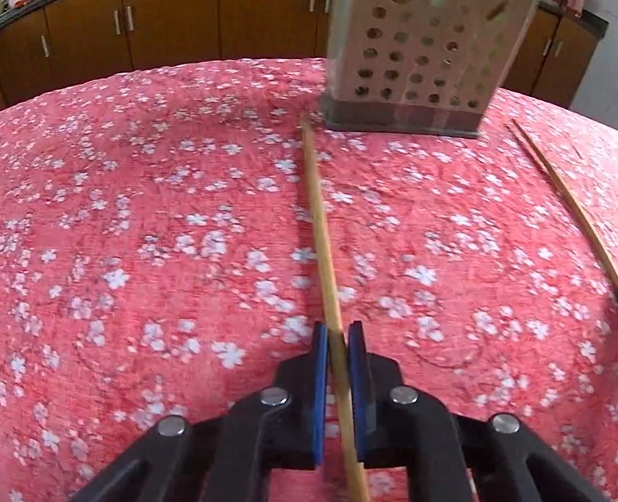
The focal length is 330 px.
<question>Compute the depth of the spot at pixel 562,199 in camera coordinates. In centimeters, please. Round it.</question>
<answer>Estimated at 20cm.</answer>
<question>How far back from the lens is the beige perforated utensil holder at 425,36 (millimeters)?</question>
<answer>168mm.</answer>
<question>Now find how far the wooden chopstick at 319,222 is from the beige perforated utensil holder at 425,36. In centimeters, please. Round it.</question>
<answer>Looks like 14cm.</answer>
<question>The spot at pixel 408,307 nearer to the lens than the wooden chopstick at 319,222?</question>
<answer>yep</answer>
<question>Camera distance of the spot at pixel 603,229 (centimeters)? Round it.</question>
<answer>The depth is 19cm.</answer>
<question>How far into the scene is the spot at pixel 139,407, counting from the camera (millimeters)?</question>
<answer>I'd estimate 109mm.</answer>
